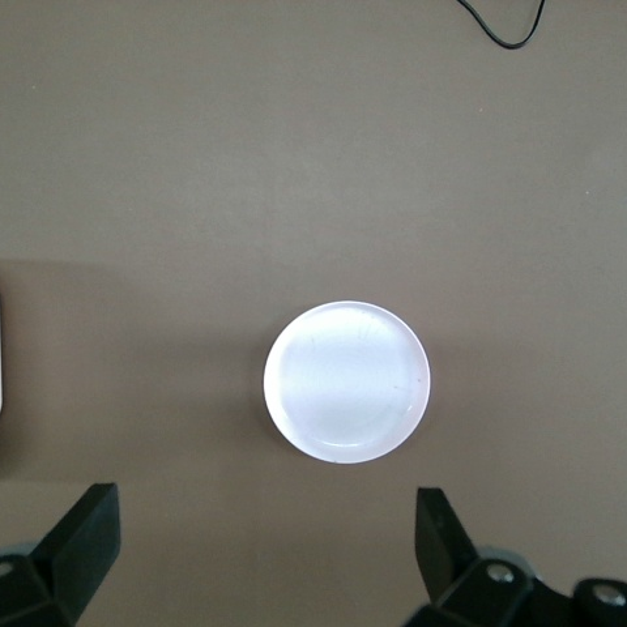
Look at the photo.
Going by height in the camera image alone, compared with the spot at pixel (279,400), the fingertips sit lower.
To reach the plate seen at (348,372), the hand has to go right.
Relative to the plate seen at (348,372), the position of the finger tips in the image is lower.
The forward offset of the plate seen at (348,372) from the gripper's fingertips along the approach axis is 40.9cm.
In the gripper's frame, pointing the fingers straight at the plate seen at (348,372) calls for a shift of 6.2cm to the right and 5.3cm down.
